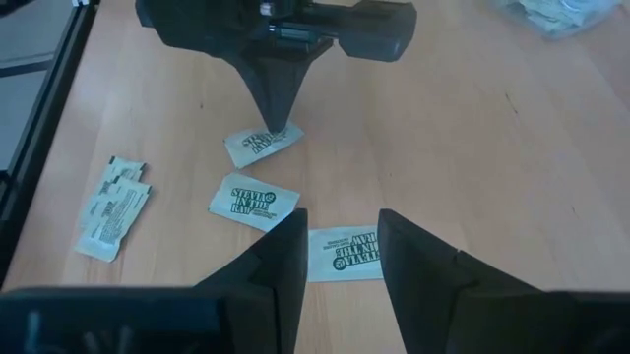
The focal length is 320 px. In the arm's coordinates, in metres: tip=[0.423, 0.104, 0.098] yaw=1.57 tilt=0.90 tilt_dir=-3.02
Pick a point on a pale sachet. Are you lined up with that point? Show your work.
Pale sachet: pixel (254, 203)
Where the gripper would land if it went straight down: (354, 291)
Error right in the picture ~ -0.068 m
Error up in the picture ~ 0.063 m
Picture right, in the arm's axes = (cos(yaw), sin(yaw)) = (cos(1.57), sin(1.57)) = (0.001, 1.000)
Picture up, in the arm's axes = (-sin(yaw), cos(yaw)) = (-1.000, 0.001)
Move = error right * picture right + error up * picture up = -0.068 * (0.001, 1.000) + 0.063 * (-1.000, 0.001) = (-0.063, -0.068) m
New position = tip + move = (0.423, 0.104) + (-0.063, -0.068) = (0.360, 0.036) m
Distance to move = sqrt((-0.063)**2 + (-0.068)**2) = 0.093 m
Lined up (within 0.02 m)? 0.093 >= 0.02, so no
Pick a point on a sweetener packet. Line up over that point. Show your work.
Sweetener packet: pixel (252, 144)
Where the gripper would land if it went straight down: (354, 291)
Error right in the picture ~ -0.074 m
Error up in the picture ~ 0.114 m
Picture right, in the arm's axes = (cos(yaw), sin(yaw)) = (cos(1.57), sin(1.57)) = (0.001, 1.000)
Picture up, in the arm's axes = (-sin(yaw), cos(yaw)) = (-1.000, 0.001)
Move = error right * picture right + error up * picture up = -0.074 * (0.001, 1.000) + 0.114 * (-1.000, 0.001) = (-0.114, -0.074) m
New position = tip + move = (0.423, 0.104) + (-0.114, -0.074) = (0.309, 0.030) m
Distance to move = sqrt((-0.114)**2 + (-0.074)**2) = 0.136 m
Lined up before moving (within 0.02 m)? 0.136 >= 0.02, so no
